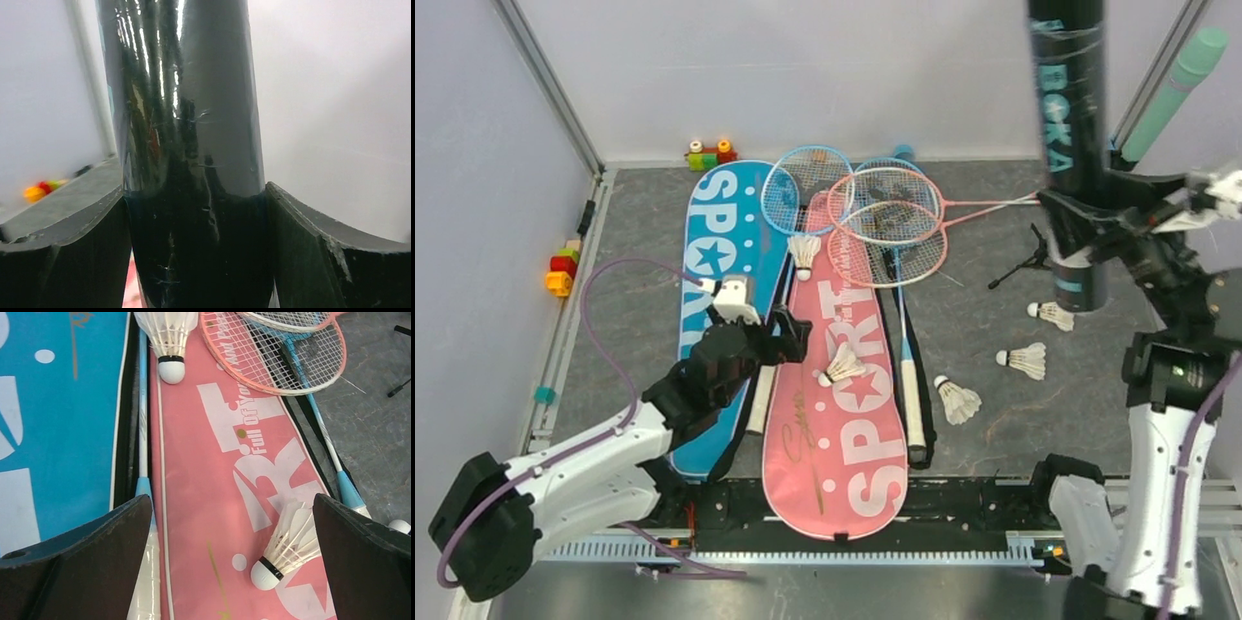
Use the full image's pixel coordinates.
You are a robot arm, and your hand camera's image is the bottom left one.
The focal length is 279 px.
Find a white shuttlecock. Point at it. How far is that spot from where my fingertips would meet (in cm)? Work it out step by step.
Where the fingertips would meet: at (232, 501), depth ≈ 14.9 cm
White shuttlecock: at (283, 549), depth ≈ 24.9 cm
Ahead = object depth - fingertip depth = 24.9 - 14.9 = 10.0 cm
Right of the fingertips ≈ 4.4 cm
Down from the fingertips ≈ 5.6 cm
Straight-line distance = sqrt(ahead^2 + right^2 + down^2) = sqrt(10.0^2 + 4.4^2 + 5.6^2) = 12.3 cm
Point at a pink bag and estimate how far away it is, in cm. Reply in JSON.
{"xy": [216, 472], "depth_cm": 28.2}
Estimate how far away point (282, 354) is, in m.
0.370
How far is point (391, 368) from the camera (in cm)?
49.2
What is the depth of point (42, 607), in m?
0.064
